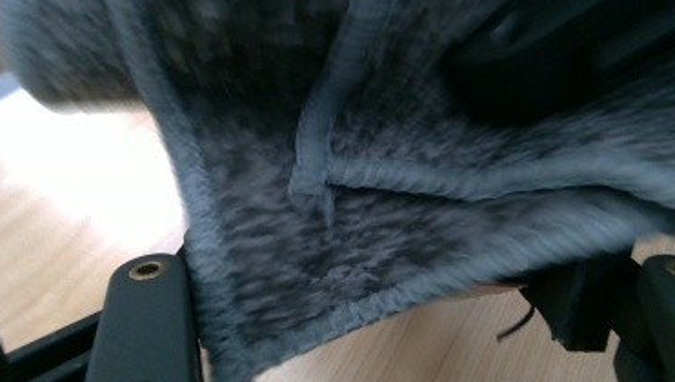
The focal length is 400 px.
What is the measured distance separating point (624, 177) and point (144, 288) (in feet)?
0.29

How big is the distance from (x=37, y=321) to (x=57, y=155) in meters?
0.15

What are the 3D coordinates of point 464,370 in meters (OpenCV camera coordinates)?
(0.052, 0.072, 0.158)

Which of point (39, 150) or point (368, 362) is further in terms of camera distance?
point (39, 150)

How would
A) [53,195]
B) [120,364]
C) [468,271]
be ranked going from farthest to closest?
[53,195]
[468,271]
[120,364]

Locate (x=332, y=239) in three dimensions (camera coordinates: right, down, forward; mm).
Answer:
(-1, 11, 94)

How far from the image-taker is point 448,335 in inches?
6.63

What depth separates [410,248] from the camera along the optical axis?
3.55 inches

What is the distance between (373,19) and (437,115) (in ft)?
0.09

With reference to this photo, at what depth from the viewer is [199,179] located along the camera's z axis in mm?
92

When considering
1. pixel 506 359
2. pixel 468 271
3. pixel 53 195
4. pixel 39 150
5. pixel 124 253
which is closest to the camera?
pixel 468 271

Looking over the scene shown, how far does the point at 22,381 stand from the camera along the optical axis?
62 mm

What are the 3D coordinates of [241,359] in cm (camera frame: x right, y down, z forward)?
(-1.8, 3.1, 7.3)

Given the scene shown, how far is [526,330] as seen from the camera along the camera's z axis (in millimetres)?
164

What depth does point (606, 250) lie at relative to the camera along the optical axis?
0.196ft

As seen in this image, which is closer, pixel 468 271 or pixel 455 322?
pixel 468 271

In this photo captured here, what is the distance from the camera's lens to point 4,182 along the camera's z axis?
0.997 feet

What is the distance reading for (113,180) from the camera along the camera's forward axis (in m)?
0.28

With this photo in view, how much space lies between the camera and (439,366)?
161 millimetres

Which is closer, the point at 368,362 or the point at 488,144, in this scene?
the point at 488,144

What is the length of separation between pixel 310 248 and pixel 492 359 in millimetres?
110

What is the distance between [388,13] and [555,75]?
3.2 cm

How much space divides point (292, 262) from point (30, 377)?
0.05m
